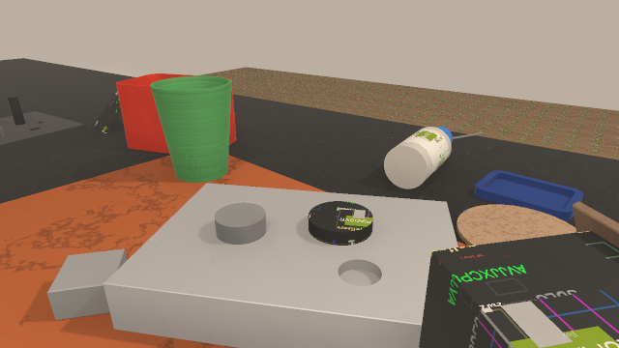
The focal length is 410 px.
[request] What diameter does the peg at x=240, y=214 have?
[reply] around 3.6 cm
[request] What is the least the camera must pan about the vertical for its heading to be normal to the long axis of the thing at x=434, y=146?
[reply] around 56 deg
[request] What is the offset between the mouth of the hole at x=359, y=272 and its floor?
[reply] around 0.8 cm
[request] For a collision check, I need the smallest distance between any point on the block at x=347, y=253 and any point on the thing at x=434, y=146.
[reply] around 9.0 cm
